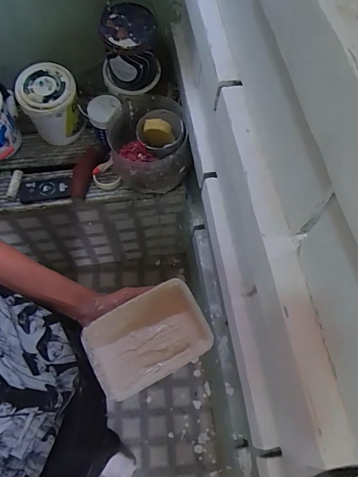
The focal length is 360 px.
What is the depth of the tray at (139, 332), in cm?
52.0
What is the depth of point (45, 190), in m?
1.149
